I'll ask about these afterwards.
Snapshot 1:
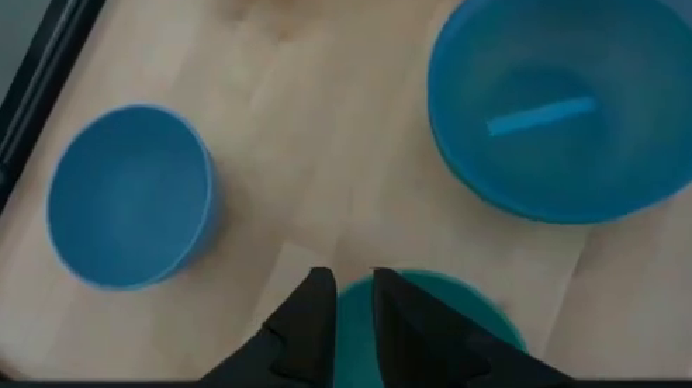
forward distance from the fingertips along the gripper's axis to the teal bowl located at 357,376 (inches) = 6.8
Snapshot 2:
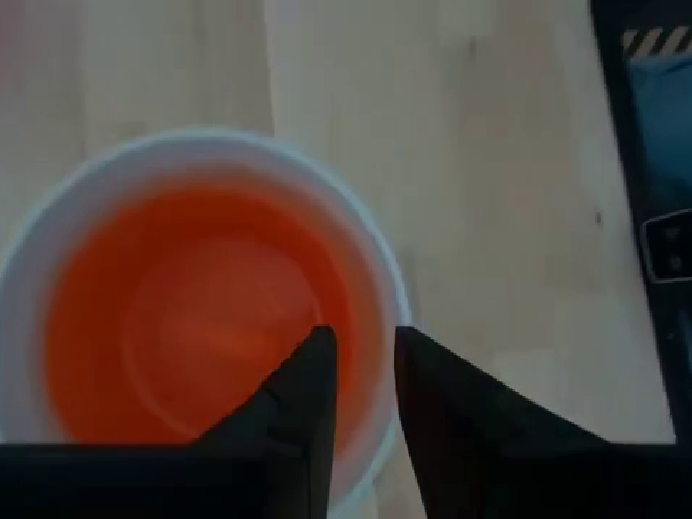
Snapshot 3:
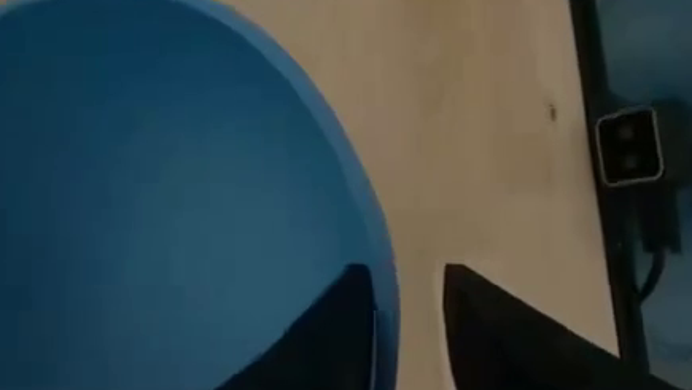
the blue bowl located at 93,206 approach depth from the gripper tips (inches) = 1.9
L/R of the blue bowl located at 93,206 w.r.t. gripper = left
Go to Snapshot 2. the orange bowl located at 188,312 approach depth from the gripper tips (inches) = 3.8
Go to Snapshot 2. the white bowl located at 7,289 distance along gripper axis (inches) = 2.2
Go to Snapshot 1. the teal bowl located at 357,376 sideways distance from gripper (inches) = right by 0.8
